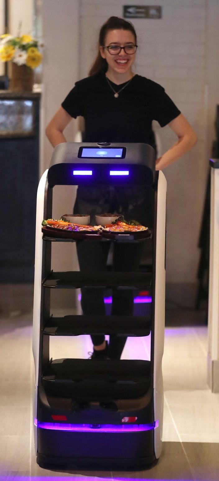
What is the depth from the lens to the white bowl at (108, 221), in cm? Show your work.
Edges: (95, 220), (121, 217)
Actual size across the line of sight ≈ 9.1 cm
Apparent size = √((121 - 95)² + (220 - 217)²) = 26 px
Focal length ≈ 2130 px
Distance from the camera = focal length · actual size / apparent size = 2130 · 9.1 / 26 = 745.5 cm
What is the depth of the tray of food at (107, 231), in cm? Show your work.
Edges: (41, 230), (150, 230)
Actual size across the line of sight ≈ 36.8 cm
Apparent size = 150 - 41 = 109 px
Distance from the camera = focal length · actual size / apparent size = 2130 · 36.8 / 109 = 719.1 cm
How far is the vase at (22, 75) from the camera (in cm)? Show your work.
Edges: (13, 62), (14, 92)
Actual size across the line of sight ≈ 16.0 cm
Apparent size = √((14 - 13)² + (92 - 62)²) = 30 px
Distance from the camera = focal length · actual size / apparent size = 2130 · 16.0 / 30 = 1136.0 cm
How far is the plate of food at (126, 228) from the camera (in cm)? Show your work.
Edges: (101, 230), (150, 230)
Actual size across the line of sight ≈ 16.8 cm
Apparent size = 150 - 101 = 49 px
Distance from the camera = focal length · actual size / apparent size = 2130 · 16.8 / 49 = 730.3 cm
